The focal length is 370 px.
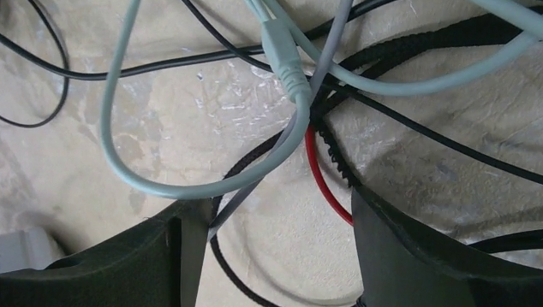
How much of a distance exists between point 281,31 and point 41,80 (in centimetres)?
20.4

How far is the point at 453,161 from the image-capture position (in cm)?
12.7

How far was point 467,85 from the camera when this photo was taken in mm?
115

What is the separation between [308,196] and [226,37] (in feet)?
0.257

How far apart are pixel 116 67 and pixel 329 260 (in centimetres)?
13.5

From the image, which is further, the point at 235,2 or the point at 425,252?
the point at 235,2

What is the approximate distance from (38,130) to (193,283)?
23.4 cm

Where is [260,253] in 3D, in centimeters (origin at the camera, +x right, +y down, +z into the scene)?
(-0.6, 5.6, 20.7)

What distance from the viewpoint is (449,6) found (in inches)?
4.24

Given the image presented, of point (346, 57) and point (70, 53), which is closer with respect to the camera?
point (346, 57)

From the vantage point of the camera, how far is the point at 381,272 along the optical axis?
10.4cm

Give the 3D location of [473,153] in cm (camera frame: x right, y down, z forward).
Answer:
(6.6, 0.0, 11.8)

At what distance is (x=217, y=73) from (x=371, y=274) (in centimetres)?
10.6

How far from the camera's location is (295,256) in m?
0.193

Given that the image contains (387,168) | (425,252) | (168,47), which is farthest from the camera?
(168,47)

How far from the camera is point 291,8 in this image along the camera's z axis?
0.445ft

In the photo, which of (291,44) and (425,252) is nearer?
(425,252)

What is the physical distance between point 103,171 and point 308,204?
0.532ft

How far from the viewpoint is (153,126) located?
21.0 cm

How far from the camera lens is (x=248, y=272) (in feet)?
0.725

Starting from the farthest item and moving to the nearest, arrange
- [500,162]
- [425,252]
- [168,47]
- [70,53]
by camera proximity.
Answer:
[70,53] > [168,47] > [500,162] > [425,252]

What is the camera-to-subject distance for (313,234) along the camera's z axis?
179 mm

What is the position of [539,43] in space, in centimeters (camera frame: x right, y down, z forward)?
(7.5, -3.1, 10.0)
